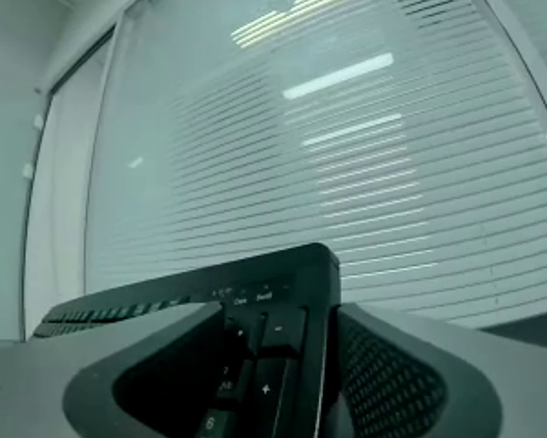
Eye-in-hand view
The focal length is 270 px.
[request] Please tell me the depth of the point at (123,135) as seen from the camera. [cm]
[reply] About 80.7 cm
[request] Please tell me the depth of the point at (137,364) as seen from the camera. [cm]
[reply] About 6.9 cm
[request] Please tell me the depth of the point at (245,238) as seen from the camera. [cm]
[reply] About 52.0 cm
[request] Please tell me the depth of the point at (305,48) as seen from the camera. [cm]
[reply] About 50.4 cm
[request] Please tell me the depth of the point at (33,103) as seen from the camera. [cm]
[reply] About 129.6 cm
[request] Please tell me the depth of the point at (163,219) as seen from the camera. [cm]
[reply] About 64.5 cm
